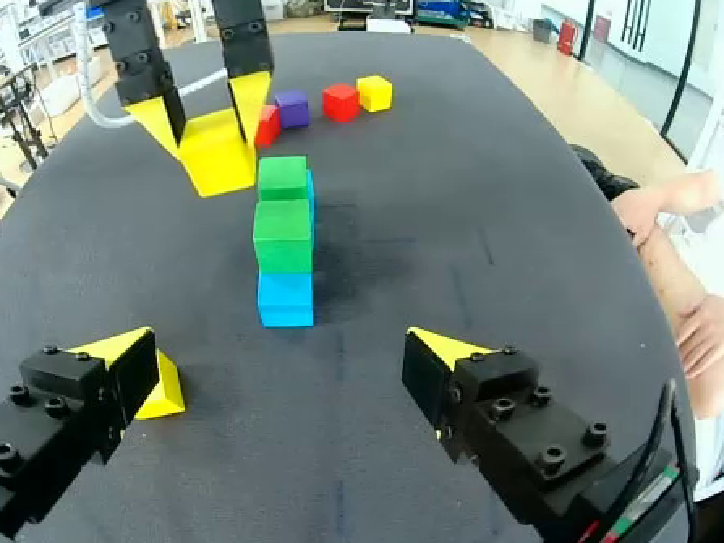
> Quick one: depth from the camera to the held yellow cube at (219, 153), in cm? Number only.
13.9
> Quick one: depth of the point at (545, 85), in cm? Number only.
230.6
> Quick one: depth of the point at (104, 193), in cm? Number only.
25.8
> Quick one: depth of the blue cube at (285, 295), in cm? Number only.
18.5
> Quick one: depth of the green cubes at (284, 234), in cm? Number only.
17.1
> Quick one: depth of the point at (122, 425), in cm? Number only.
6.8
